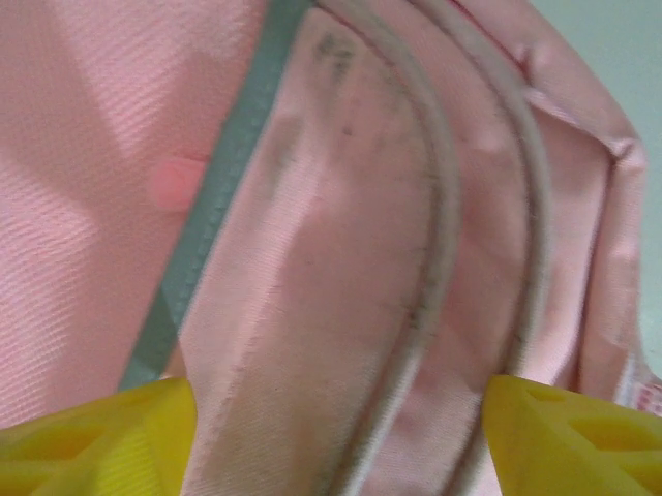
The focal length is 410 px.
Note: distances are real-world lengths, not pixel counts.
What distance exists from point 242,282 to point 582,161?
9.5 centimetres

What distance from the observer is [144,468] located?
0.07 m

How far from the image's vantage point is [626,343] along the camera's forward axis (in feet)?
0.36

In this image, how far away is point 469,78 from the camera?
98mm

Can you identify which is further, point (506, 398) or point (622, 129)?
point (622, 129)

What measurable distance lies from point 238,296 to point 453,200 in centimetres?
5.7

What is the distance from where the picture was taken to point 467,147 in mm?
98

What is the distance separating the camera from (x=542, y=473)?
69 mm

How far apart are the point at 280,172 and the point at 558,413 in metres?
0.07

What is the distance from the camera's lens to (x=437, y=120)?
9.6cm

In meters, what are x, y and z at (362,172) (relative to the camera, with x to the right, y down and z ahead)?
(0.007, -0.018, 0.099)

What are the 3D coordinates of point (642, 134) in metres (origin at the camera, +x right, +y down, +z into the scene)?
(0.141, -0.050, 0.182)

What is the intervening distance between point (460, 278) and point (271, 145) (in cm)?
5.6

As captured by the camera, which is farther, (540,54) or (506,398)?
(540,54)

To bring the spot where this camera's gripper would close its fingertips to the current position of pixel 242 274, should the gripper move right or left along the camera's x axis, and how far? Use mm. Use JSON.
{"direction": "left", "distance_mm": 24}

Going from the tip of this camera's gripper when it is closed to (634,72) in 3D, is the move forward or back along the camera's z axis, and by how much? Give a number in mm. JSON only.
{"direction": "forward", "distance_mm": 91}

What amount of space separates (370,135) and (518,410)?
0.220ft

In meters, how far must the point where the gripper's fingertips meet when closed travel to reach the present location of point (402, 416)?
0.02

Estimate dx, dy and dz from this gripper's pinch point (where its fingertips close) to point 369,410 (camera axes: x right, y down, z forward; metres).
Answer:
(0.007, 0.005, 0.004)

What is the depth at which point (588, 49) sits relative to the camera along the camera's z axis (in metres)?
0.19

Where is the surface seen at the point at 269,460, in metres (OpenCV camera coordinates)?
(-0.015, 0.053, 0.100)

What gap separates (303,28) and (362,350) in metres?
0.08

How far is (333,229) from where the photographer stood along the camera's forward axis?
0.324 ft

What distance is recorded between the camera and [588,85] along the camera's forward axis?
106mm
